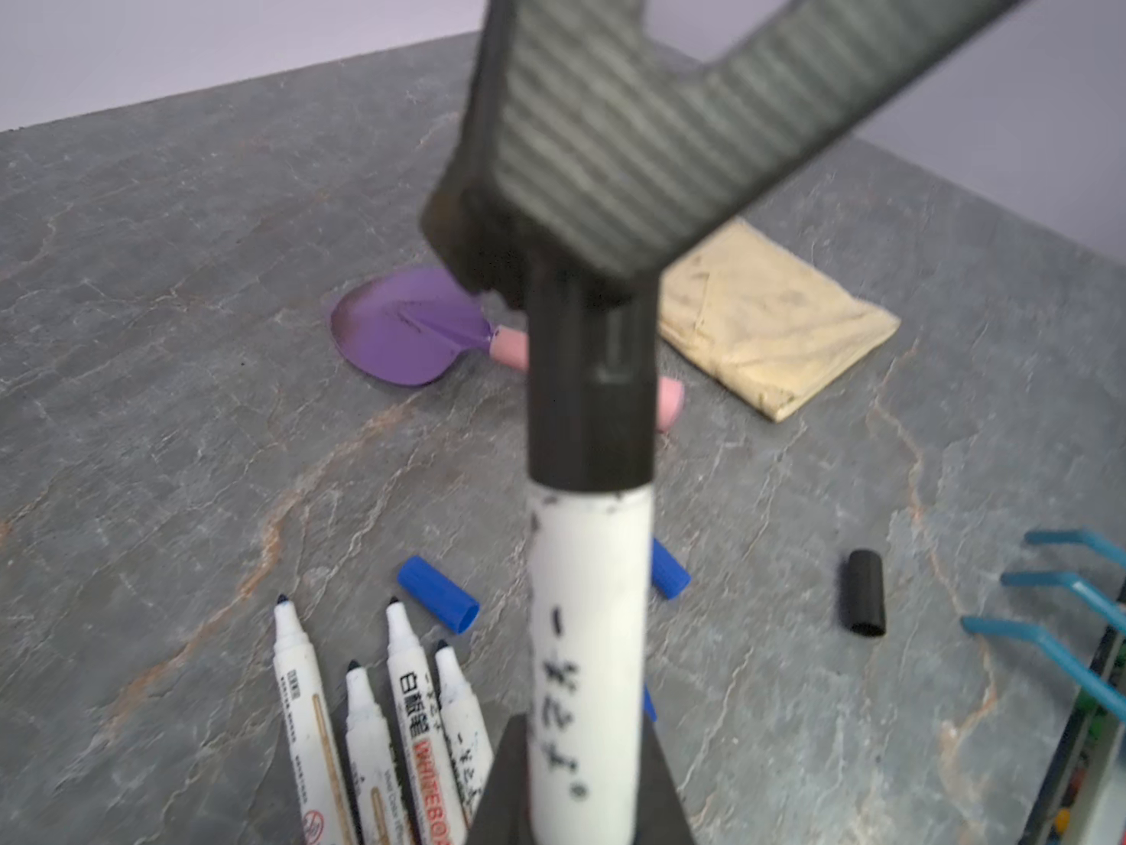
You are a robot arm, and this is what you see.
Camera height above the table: 8.3 inches
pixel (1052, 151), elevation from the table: 1.3 inches
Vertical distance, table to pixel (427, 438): 0.0 inches
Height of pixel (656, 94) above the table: 7.7 inches
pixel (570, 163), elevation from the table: 7.6 inches
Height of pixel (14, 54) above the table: 1.5 inches
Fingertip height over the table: 4.2 inches
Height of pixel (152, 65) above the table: 0.8 inches
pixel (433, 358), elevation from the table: 0.8 inches
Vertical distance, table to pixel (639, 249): 7.4 inches
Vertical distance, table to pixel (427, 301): 1.1 inches
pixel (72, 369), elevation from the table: 0.0 inches
